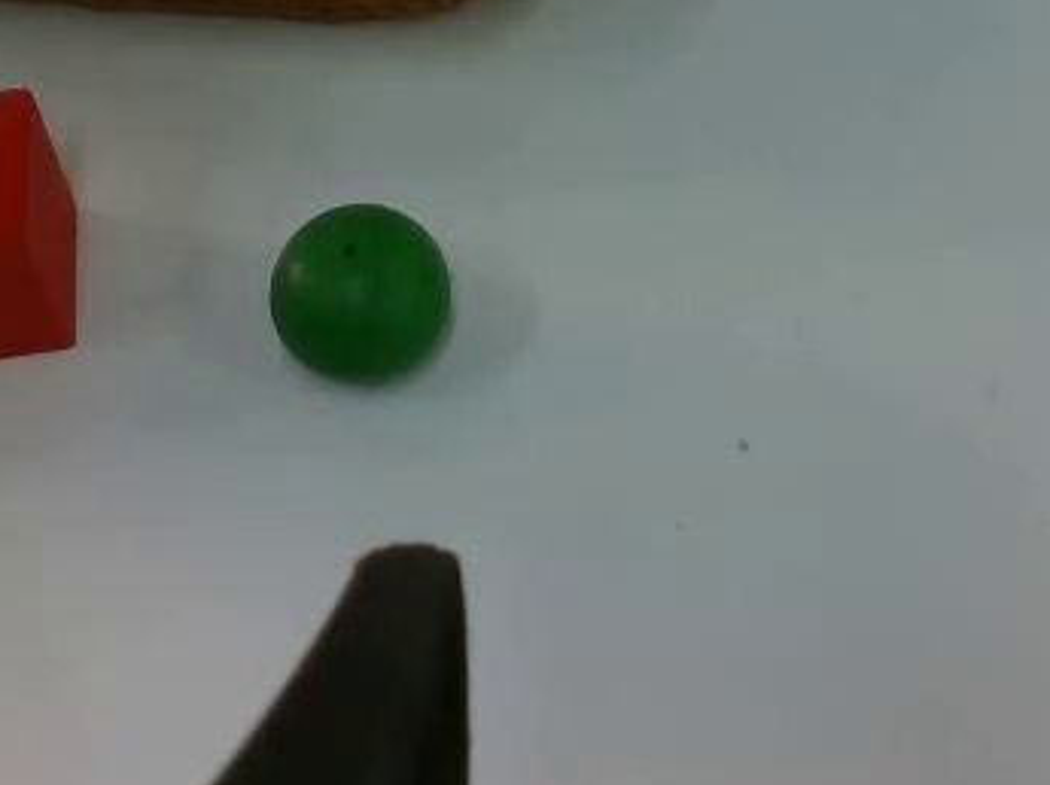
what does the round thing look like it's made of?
it's hard to be sure, but it looks like smooth plastic or something similar.
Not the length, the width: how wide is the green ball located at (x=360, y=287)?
1.7 in
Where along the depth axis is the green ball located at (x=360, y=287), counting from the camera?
17.2 in
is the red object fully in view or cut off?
it's cut off by the left edge of the picture.
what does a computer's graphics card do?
it handles the work of drawing images and video for the screen.
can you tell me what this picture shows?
a green ball sits on a pale surface, with part of a red block at the left, a bit of something brown at the top and a dark gripper finger at the bottom.
